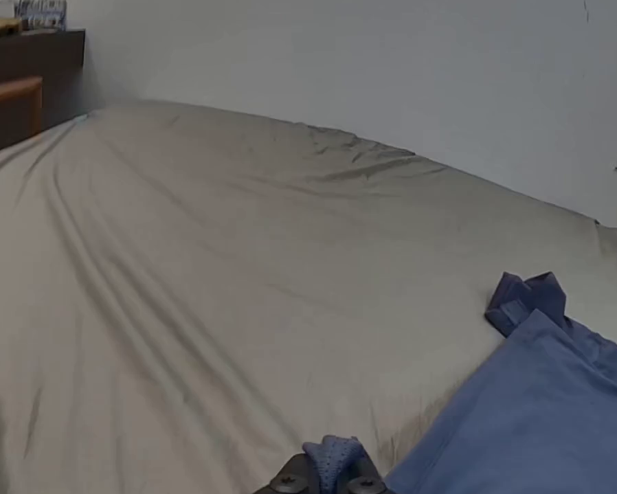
<question>Depth reading at the spot at (181, 156), in centimetres? Digits only.</question>
<answer>79.3</answer>
<question>Estimate the distance that separates the spot at (196, 185) and the spot at (446, 171). (Unit: centimetres) Digits only.</question>
<answer>76.0</answer>
<question>So how far away from us is the spot at (237, 251) in this picture, in centimetres? Digits only.</question>
<answer>51.0</answer>
